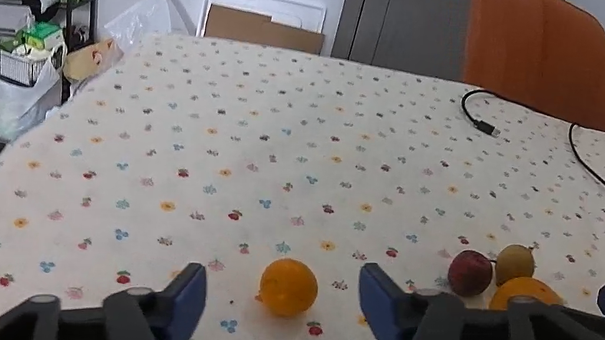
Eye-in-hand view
If the image were wrongly displayed as its mirror image, which way would one look from the red apple to find the small orange at column 288, row 286, right or left?
Answer:
Right.
Coming at the small orange at column 288, row 286 from the same side as the brownish-green fruit at column 514, row 263: is that the left or right in the camera image?
Answer:
Right.
Suppose the right side of the image were blacked out. Would the red apple be hidden?
Answer:
Yes.
